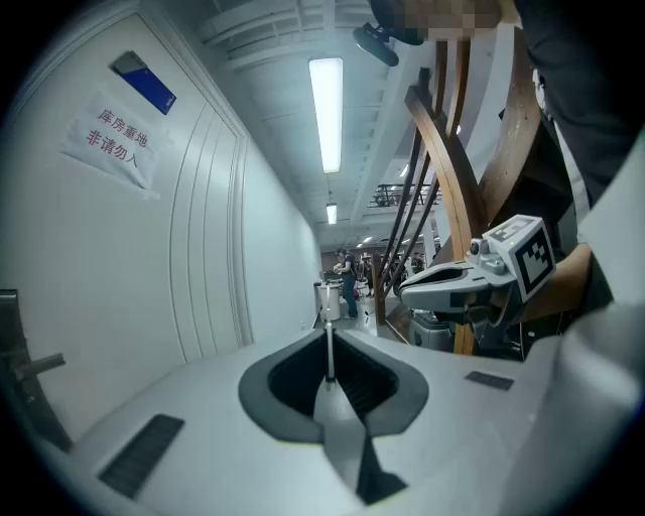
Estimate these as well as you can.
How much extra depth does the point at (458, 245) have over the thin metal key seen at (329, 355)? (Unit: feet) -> 1.9ft.
